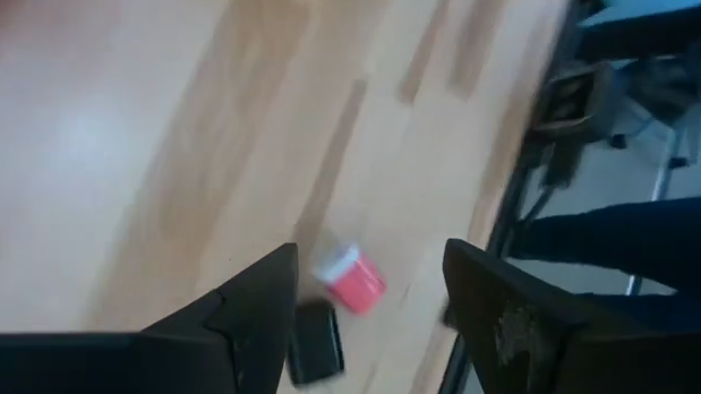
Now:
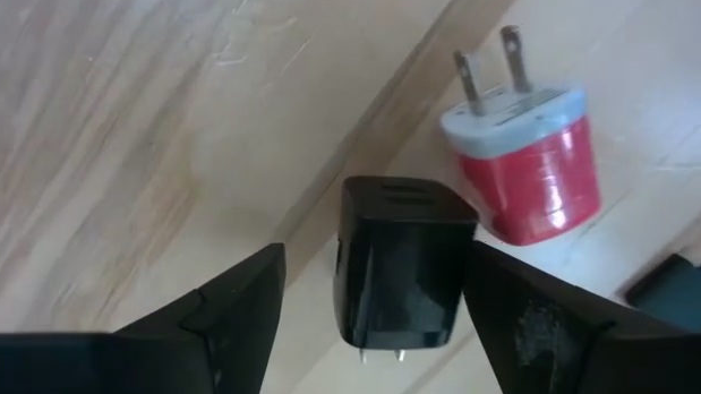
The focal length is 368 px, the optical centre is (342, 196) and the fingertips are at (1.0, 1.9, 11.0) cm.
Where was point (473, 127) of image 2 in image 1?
[321, 270]
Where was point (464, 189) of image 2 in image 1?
[330, 297]
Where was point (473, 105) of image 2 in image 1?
[319, 262]
